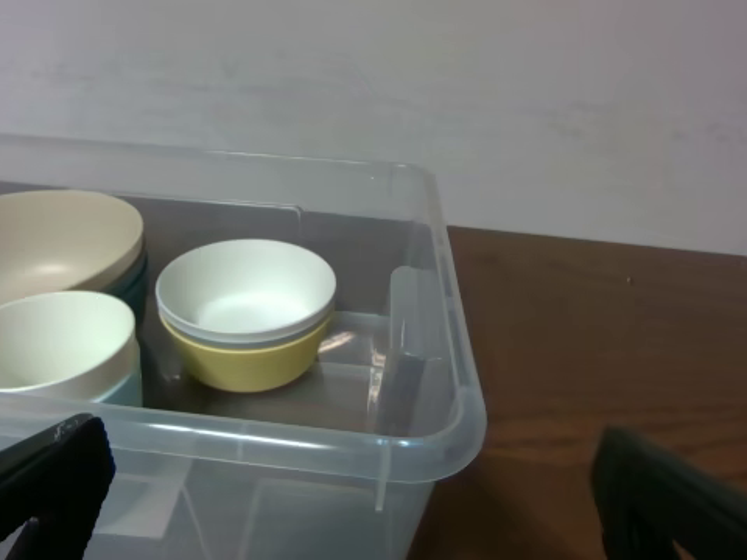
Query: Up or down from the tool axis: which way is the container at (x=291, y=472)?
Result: down
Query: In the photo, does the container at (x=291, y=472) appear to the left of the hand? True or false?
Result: true
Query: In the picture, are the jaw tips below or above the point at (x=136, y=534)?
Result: above
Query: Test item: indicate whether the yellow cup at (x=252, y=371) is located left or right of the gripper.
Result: left
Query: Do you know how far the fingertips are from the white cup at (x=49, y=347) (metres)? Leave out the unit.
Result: 0.195
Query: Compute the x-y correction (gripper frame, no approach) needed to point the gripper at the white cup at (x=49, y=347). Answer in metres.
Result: left: 0.138 / down: 0.055
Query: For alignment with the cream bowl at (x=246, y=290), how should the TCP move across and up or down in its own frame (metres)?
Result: left: 0.075 / down: 0.094
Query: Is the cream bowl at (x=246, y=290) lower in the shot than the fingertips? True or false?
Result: false
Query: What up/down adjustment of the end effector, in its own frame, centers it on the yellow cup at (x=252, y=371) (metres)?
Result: down: 0.114
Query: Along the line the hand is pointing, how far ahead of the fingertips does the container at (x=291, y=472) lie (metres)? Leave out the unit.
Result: 0.041
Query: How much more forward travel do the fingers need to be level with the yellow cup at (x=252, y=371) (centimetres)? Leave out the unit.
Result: 19.2
